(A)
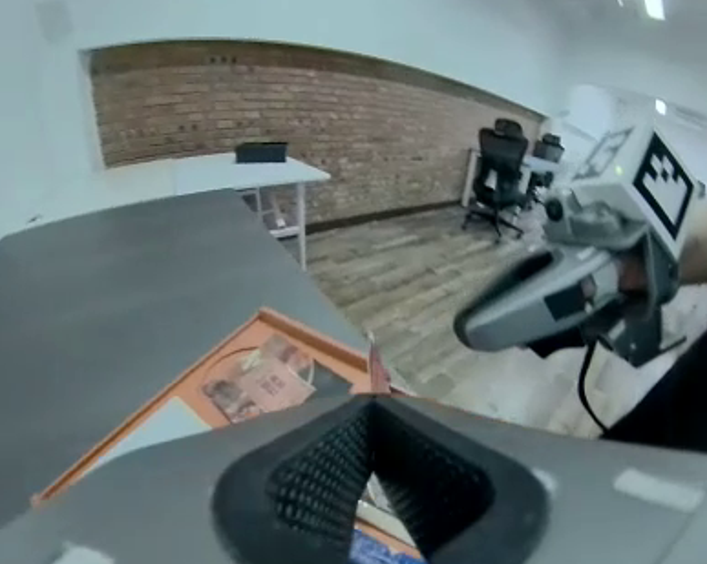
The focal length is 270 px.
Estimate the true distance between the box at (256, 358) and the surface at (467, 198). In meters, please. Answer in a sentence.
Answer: Going straight from the box at (256, 358) to the surface at (467, 198) covers 3.12 metres.
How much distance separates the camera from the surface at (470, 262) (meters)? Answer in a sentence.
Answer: The camera sees the surface at (470, 262) at a depth of 1.91 metres.
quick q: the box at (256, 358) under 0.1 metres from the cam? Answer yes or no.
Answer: No.
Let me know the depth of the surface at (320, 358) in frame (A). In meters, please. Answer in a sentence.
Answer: The surface at (320, 358) in frame (A) lies at roughly 0.23 metres from the camera.
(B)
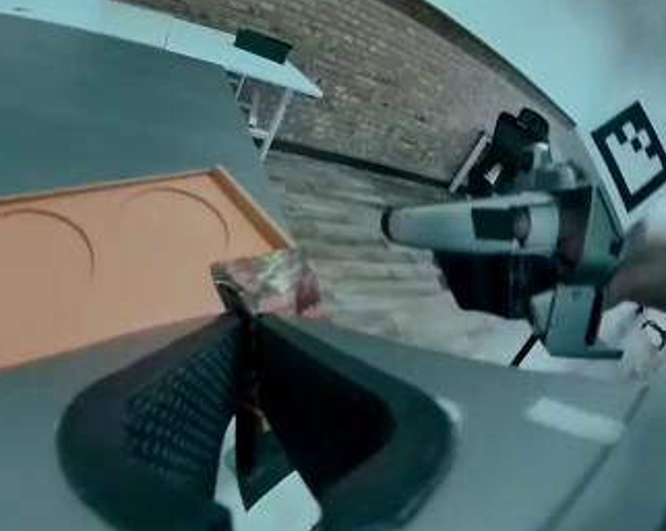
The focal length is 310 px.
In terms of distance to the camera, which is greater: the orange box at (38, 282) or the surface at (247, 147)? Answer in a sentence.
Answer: As for the orange box at (38, 282) and the surface at (247, 147), the farther away is the surface at (247, 147).
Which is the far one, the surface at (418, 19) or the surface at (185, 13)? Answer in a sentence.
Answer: Between the surface at (418, 19) and the surface at (185, 13), the one lying at greater depth is the surface at (418, 19).
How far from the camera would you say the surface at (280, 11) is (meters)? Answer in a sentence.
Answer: The photo places the surface at (280, 11) at a depth of 1.31 metres.
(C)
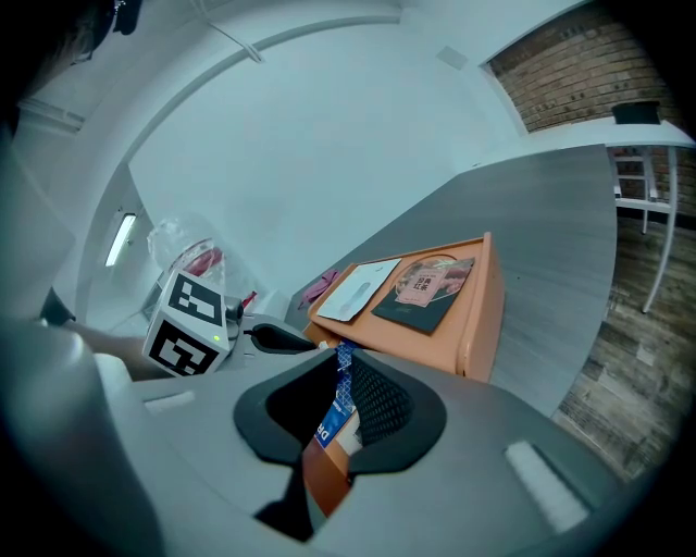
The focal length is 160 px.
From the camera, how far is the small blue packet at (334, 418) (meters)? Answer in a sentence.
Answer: The small blue packet at (334, 418) has a depth from the camera of 0.15 metres.
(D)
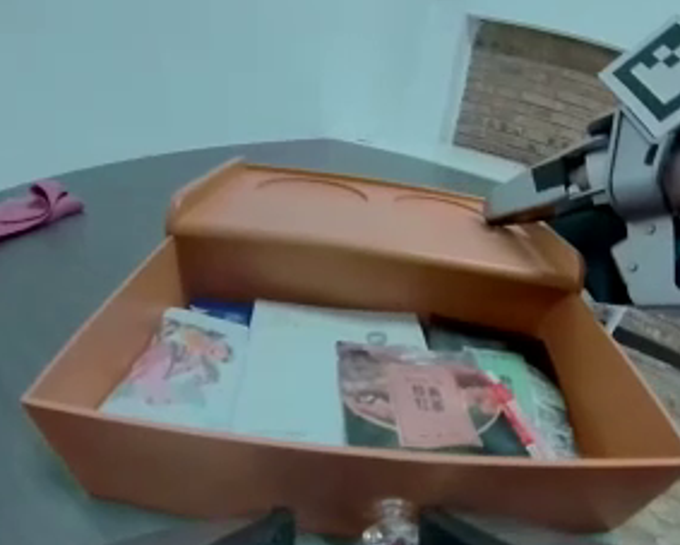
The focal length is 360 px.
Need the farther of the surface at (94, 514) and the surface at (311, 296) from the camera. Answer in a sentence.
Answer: Of the surface at (94, 514) and the surface at (311, 296), the one farther from the camera is the surface at (311, 296).
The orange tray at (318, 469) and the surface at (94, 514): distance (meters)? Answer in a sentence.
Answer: A string stretched from the orange tray at (318, 469) to the surface at (94, 514) would measure 0.10 metres.
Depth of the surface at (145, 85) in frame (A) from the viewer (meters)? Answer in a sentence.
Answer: The surface at (145, 85) in frame (A) is at a depth of 1.03 metres.
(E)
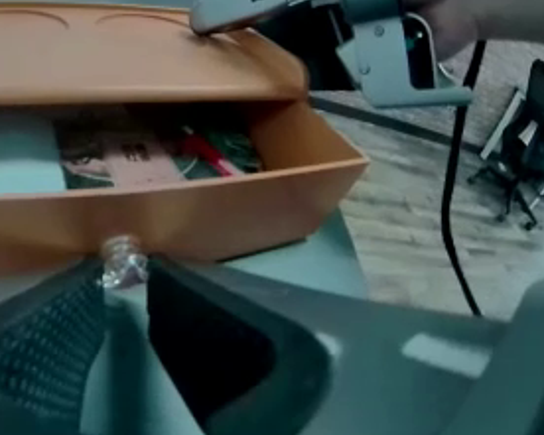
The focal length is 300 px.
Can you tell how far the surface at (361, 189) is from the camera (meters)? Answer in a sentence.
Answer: The surface at (361, 189) appears at a camera distance of 1.61 metres.
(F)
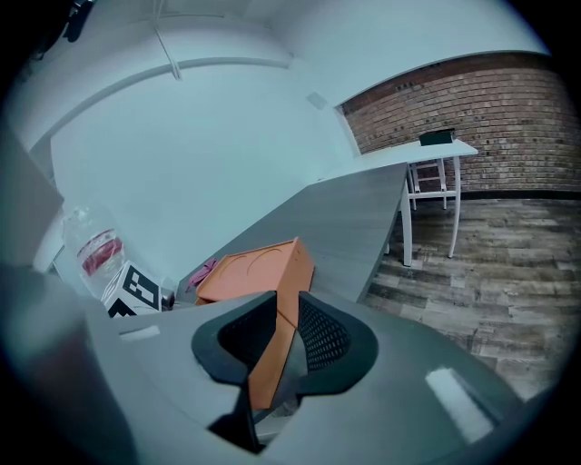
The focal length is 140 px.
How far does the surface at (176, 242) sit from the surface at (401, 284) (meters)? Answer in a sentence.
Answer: Measured point to point, the surface at (401, 284) and the surface at (176, 242) are 1.38 metres apart.
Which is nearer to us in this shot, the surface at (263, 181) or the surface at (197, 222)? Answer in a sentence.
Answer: Checking the surface at (263, 181) against the surface at (197, 222), the one with less depth is the surface at (197, 222).
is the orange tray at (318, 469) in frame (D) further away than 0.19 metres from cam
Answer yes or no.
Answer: No.
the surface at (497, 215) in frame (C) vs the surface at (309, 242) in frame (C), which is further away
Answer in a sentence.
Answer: Between the surface at (497, 215) in frame (C) and the surface at (309, 242) in frame (C), the object deeper in the scene is the surface at (309, 242) in frame (C).
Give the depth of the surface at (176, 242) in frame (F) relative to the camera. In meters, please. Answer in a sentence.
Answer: The surface at (176, 242) in frame (F) sits 0.62 metres from the camera.
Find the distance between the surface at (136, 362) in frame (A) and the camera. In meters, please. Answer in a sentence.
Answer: The camera depth at the surface at (136, 362) in frame (A) is 0.28 metres.
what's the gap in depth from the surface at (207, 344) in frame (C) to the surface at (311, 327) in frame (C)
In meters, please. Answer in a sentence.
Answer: Behind the surface at (207, 344) in frame (C), at a greater camera distance, sits the surface at (311, 327) in frame (C), by 0.17 metres.
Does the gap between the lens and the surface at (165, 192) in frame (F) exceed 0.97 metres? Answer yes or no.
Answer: No.
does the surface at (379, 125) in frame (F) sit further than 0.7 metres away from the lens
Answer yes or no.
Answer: Yes.
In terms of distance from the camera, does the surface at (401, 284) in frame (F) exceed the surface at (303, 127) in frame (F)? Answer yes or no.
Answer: No.
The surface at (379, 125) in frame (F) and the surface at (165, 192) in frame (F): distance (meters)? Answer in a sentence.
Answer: The straight-line distance between the surface at (379, 125) in frame (F) and the surface at (165, 192) in frame (F) is 1.84 metres.
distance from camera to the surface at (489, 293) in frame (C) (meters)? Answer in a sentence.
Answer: The camera sees the surface at (489, 293) in frame (C) at a depth of 0.10 metres.
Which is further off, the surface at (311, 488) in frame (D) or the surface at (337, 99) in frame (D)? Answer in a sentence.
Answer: Comparing how far the surface at (311, 488) in frame (D) and the surface at (337, 99) in frame (D) are from the camera, the farther is the surface at (337, 99) in frame (D).
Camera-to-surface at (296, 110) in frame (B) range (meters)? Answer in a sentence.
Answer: Judging by eye, the surface at (296, 110) in frame (B) is 1.83 metres from the camera.
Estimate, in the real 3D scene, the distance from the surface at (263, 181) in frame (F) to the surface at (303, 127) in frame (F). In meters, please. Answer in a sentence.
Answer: The direct distance between the surface at (263, 181) in frame (F) and the surface at (303, 127) in frame (F) works out to 0.68 metres.
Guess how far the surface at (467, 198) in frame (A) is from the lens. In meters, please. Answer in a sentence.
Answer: The distance from the camera to the surface at (467, 198) in frame (A) is 2.86 metres.
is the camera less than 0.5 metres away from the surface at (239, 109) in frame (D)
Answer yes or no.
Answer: No.
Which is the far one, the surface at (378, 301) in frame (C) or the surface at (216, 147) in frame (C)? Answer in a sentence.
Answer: Seen from the camera, of the surface at (378, 301) in frame (C) and the surface at (216, 147) in frame (C) the further one is the surface at (216, 147) in frame (C).
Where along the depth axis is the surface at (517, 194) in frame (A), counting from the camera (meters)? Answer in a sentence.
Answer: Relative to the camera, the surface at (517, 194) in frame (A) sits at a depth of 2.09 metres.
